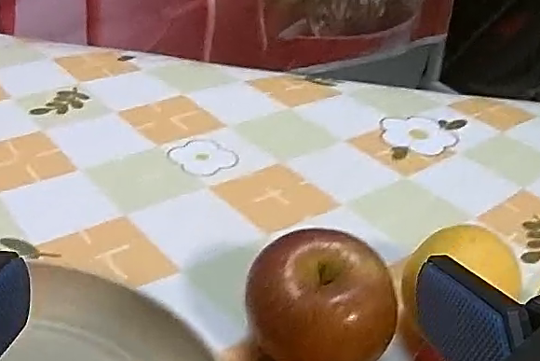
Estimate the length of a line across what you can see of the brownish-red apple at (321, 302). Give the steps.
True size ≈ 6.4 cm
Edge pixels: (250, 265), (391, 340)
Size in the image = √((391 - 250)² + (340 - 265)²) = 160 px
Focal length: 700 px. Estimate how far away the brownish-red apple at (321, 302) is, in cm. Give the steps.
Depth = focal length × true size / size in the image = 700 × 6.4 / 160 = 28.0 cm
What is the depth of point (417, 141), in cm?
47.1
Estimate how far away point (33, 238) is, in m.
0.358
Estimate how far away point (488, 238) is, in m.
0.289
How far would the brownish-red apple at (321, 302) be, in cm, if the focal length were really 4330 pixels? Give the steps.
Depth = focal length × true size / size in the image = 4330 × 6.4 / 160 = 173.2 cm
